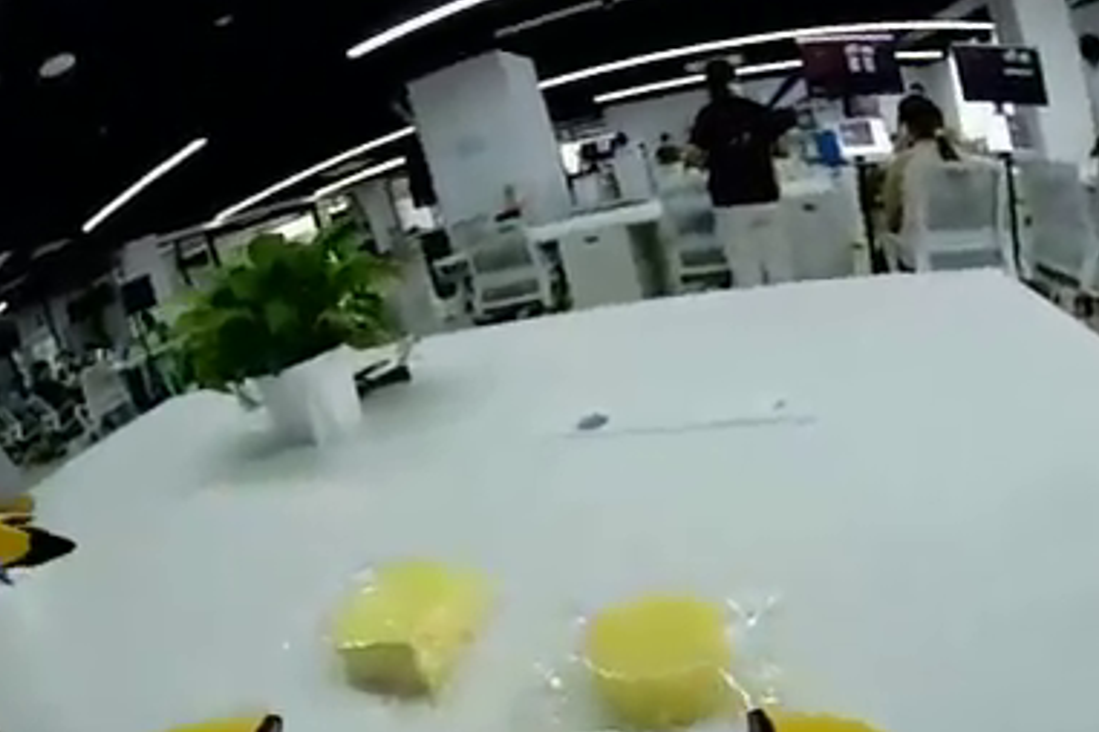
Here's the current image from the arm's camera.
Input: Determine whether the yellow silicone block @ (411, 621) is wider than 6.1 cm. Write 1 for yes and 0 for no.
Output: 1
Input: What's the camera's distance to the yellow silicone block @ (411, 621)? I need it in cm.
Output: Looks like 38.5 cm.
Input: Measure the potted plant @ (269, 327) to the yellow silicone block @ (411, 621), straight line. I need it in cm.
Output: That's roughly 52.4 cm.
